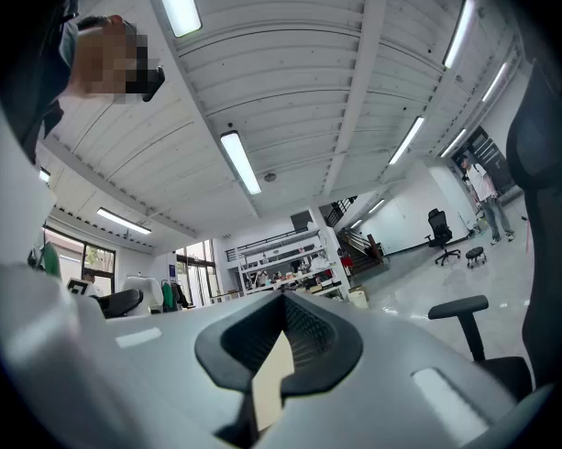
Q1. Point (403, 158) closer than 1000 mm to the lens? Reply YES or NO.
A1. NO.

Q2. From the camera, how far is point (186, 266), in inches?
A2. About 166.2 in.

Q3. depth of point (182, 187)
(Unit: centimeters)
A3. About 192.3 cm.

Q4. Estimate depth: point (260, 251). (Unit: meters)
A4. About 2.958 m.

